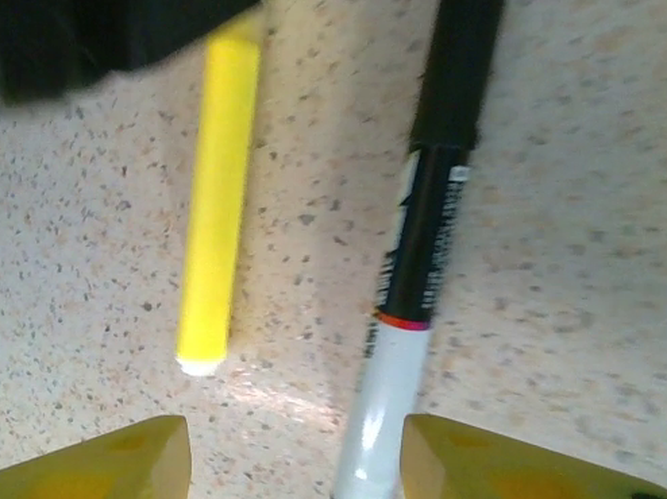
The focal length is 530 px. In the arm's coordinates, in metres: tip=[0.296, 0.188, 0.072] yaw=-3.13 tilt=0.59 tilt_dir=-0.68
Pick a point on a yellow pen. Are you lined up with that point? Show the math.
Yellow pen: at (220, 200)
Spot straight below the gripper: (376, 367)
Gap right in the image ≈ -0.046 m
Gap up in the image ≈ 0.042 m
Image right, in the arm's axes = (cos(yaw), sin(yaw)) = (cos(-3.13), sin(-3.13)) = (-1.000, -0.012)
Image up, in the arm's axes = (-sin(yaw), cos(yaw)) = (0.012, -1.000)
Move = gap right * image right + gap up * image up = -0.046 * (-1.000, -0.012) + 0.042 * (0.012, -1.000) = (0.047, -0.041) m
Target = tip + move = (0.296, 0.188) + (0.047, -0.041) = (0.343, 0.147) m
Length of the move = sqrt(0.047^2 + (-0.041)^2) = 0.062 m
Lined up (within 0.02 m)? 0.062 >= 0.02, so no
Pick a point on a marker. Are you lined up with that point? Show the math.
Marker: at (400, 348)
Spot straight below the gripper: (376, 367)
Gap right in the image ≈ 0.006 m
Gap up in the image ≈ 0.005 m
Image right, in the arm's axes = (cos(yaw), sin(yaw)) = (cos(-3.13), sin(-3.13)) = (-1.000, -0.012)
Image up, in the arm's axes = (-sin(yaw), cos(yaw)) = (0.012, -1.000)
Move = gap right * image right + gap up * image up = 0.006 * (-1.000, -0.012) + 0.005 * (0.012, -1.000) = (-0.006, -0.005) m
Target = tip + move = (0.296, 0.188) + (-0.006, -0.005) = (0.290, 0.183) m
Length of the move = sqrt((-0.006)^2 + (-0.005)^2) = 0.008 m
Lined up (within 0.02 m)? 0.008 < 0.02, so yes
